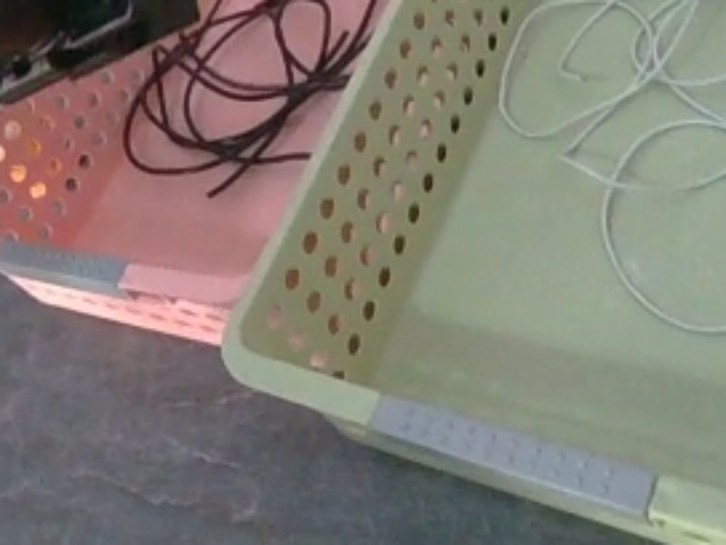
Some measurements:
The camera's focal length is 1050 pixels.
The point at x=572, y=487 from the green basket seen at x=516, y=458, distance in millimetres?
16 mm
What is the distance between the camera and the point at x=532, y=220?
1: 418 mm 2: 234 mm
1
Which has more distance from the camera: the green basket seen at x=516, y=458 or the point at x=278, y=324?
1: the green basket seen at x=516, y=458 2: the point at x=278, y=324
2
depth of the point at x=412, y=6
1: 144 mm 2: 285 mm 3: 202 mm 4: 401 mm
4
For this image, determine the depth of the point at x=380, y=124.
1: 90 mm 2: 188 mm 3: 393 mm 4: 43 mm
3
Could you work out the distance between the point at x=532, y=220 and the point at x=278, y=324?
1: 205 mm 2: 118 mm
2
How far away does the point at x=572, y=487 sit from the point where this was shot?
1: 174 mm 2: 424 mm 3: 271 mm
3
How far from the camera would you say the point at x=593, y=471 is?
1: 752 mm 2: 451 mm 3: 271 mm
3
